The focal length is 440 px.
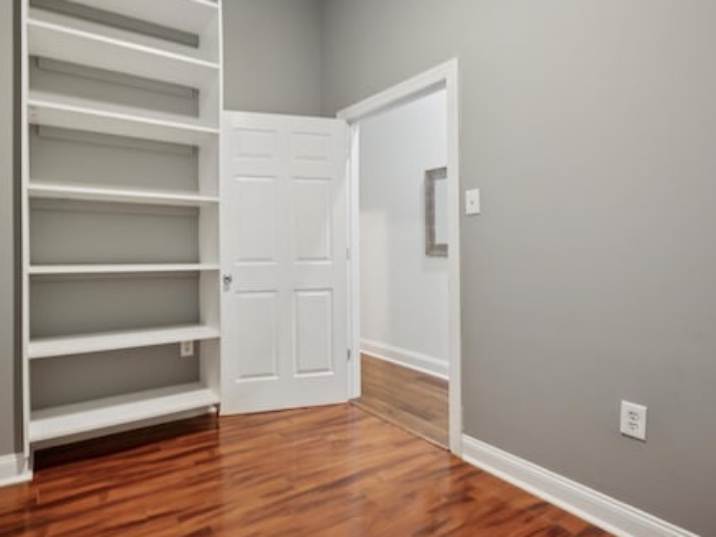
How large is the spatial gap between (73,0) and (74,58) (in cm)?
34

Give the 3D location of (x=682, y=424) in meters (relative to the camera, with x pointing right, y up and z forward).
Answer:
(1.09, -0.52, 1.70)

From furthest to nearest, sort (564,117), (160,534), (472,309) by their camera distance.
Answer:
1. (472,309)
2. (564,117)
3. (160,534)

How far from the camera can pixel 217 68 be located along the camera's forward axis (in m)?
2.44

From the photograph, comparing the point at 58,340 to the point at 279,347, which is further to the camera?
the point at 279,347

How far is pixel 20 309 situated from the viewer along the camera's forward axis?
188cm

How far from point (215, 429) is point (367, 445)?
2.92 feet

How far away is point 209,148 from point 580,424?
2.35 m

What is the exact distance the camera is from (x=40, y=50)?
81.6 inches

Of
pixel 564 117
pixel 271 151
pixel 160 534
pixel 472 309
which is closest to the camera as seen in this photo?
pixel 160 534

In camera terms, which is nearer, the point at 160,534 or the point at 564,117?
the point at 160,534

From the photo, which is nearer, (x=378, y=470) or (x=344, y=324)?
(x=378, y=470)

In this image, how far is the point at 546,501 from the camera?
81.1 inches

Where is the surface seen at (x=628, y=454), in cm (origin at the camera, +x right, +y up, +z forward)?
(98, -68, 184)

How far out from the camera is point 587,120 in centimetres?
188

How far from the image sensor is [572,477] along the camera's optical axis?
6.58 ft

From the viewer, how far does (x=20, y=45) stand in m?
1.80

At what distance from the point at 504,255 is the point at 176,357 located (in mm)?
2016

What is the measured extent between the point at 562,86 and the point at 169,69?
2048mm

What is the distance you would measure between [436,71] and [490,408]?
1783 millimetres

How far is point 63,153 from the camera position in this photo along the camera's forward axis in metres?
2.27

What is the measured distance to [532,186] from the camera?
208cm

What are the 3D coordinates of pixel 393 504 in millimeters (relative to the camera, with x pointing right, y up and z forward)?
(128, -968, 1944)
